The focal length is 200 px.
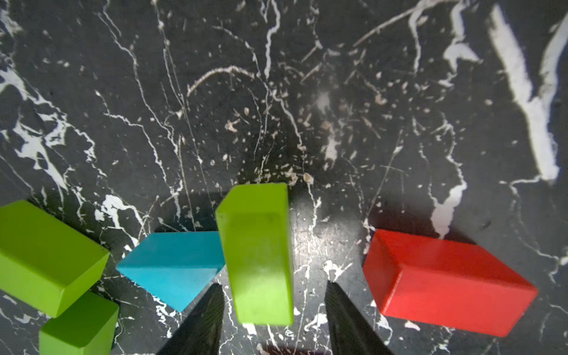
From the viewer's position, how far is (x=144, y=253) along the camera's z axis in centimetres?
10.2

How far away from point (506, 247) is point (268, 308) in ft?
0.437

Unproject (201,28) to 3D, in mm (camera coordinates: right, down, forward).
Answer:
(-34, -63, 90)

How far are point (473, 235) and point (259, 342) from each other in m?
0.155

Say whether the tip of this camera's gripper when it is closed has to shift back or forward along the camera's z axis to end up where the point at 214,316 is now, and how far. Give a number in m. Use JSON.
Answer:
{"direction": "back", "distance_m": 0.024}

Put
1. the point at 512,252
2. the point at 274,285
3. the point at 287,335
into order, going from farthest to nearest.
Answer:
1. the point at 287,335
2. the point at 512,252
3. the point at 274,285

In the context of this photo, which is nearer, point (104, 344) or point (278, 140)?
point (278, 140)

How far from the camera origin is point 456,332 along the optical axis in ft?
0.431

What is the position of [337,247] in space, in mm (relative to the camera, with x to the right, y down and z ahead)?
(36, 38, 118)

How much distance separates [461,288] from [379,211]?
0.141ft

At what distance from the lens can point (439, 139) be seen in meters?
0.095

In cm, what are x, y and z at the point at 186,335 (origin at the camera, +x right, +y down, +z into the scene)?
(-2.8, 4.5, 6.1)

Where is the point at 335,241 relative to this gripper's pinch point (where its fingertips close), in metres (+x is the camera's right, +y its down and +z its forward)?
(0.034, -0.016, 0.022)

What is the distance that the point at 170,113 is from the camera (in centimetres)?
10.2

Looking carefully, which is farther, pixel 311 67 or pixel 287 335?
pixel 287 335

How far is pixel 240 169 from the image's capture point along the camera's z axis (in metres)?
0.108

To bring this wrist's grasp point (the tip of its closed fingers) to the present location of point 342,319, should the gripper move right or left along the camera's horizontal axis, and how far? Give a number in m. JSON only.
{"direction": "right", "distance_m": 0.024}

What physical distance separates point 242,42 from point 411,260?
120mm

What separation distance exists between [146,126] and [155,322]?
0.463 ft

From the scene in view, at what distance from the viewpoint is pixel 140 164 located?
0.113 metres

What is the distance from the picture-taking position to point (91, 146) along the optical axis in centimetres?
11.2

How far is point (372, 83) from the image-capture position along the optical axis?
0.295ft

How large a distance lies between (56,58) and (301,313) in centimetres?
19.5

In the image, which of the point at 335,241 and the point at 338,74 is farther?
the point at 335,241

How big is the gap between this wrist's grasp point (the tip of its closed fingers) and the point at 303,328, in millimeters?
70

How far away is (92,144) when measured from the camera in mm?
112

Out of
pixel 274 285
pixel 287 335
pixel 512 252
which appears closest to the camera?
pixel 274 285
